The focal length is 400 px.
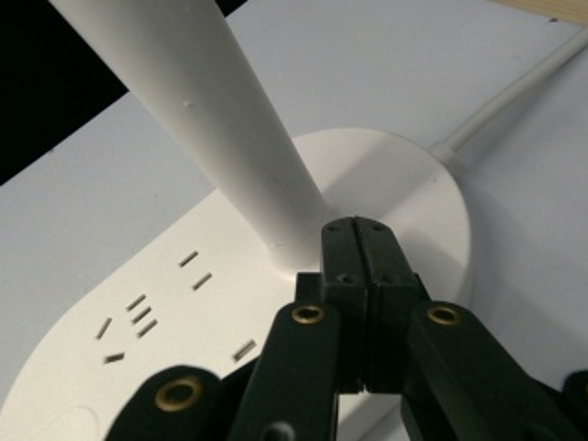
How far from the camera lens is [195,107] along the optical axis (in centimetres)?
7.7

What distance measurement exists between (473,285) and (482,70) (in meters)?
0.116

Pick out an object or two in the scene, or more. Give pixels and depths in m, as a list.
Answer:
- lamp stem (199, 101): 0.076 m

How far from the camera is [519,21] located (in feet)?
0.636

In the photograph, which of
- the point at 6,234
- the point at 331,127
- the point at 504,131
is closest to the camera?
the point at 504,131

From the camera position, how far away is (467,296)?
0.116m

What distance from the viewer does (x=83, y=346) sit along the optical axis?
0.146m

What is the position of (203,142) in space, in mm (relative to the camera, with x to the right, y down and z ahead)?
(-19, -16, 85)

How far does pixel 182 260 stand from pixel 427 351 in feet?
0.358

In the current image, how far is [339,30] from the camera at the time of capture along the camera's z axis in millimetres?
248

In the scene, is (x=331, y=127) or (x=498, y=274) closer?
(x=498, y=274)

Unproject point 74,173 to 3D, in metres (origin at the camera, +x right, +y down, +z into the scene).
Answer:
(-0.146, -0.031, 0.271)

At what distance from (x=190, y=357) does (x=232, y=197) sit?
0.189 ft

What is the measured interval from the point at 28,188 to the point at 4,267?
65 mm

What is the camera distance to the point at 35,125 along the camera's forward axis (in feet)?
1.085

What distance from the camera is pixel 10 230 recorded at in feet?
0.861

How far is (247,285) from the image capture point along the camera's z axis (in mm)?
134

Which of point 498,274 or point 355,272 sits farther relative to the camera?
point 498,274
